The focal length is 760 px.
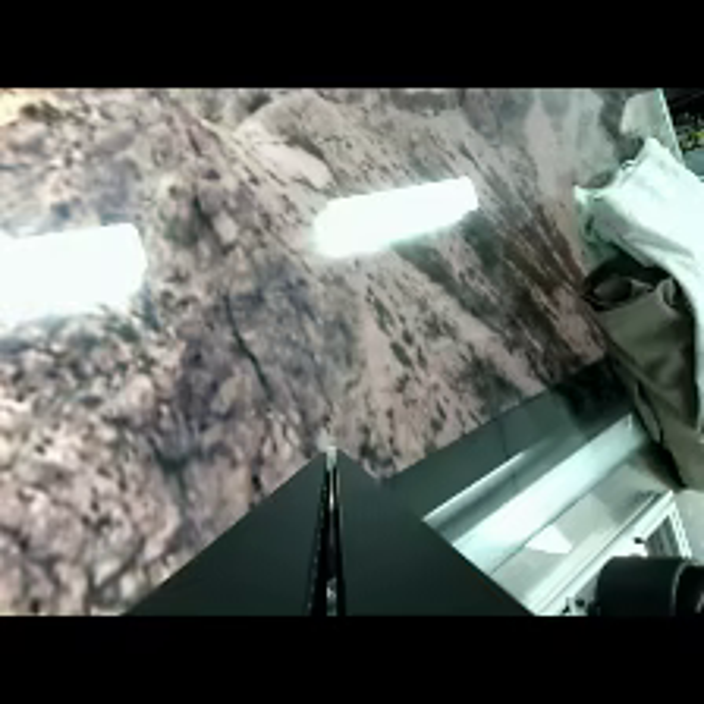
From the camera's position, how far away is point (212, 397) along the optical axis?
46.0cm

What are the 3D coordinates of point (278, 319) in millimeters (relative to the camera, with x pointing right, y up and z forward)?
(-33, 30, 503)

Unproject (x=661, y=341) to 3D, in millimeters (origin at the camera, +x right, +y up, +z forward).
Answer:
(332, 23, 751)

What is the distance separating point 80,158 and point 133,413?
0.147m

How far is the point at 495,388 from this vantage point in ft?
2.153

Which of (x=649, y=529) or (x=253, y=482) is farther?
(x=649, y=529)

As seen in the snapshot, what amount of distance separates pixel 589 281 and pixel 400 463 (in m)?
0.345

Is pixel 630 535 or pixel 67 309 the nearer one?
pixel 67 309

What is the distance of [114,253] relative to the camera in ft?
1.413

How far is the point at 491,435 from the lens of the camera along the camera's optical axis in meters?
0.645

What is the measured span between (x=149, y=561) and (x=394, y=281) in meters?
0.284

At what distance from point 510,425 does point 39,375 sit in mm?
416

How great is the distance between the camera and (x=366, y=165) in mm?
584

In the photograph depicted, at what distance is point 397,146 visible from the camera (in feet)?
2.013

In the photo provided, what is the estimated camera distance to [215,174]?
486 millimetres

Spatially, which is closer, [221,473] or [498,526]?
[221,473]

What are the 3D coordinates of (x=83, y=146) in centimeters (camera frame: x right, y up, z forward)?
(-13.9, 12.4, 42.7)

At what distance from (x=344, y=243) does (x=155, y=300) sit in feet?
0.550

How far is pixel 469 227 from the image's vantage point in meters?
0.664

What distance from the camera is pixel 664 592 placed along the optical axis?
0.621 m

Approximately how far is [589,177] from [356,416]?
457mm
